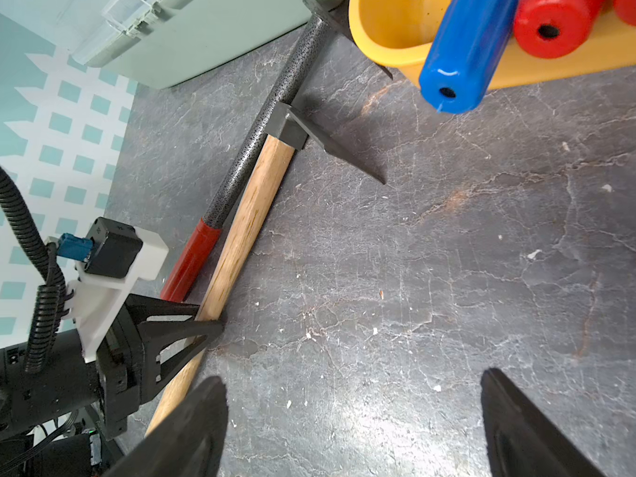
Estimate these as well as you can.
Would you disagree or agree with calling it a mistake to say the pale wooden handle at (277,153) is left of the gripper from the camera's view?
disagree

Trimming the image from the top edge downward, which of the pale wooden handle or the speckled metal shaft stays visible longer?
the pale wooden handle

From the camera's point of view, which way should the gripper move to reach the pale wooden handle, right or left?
left

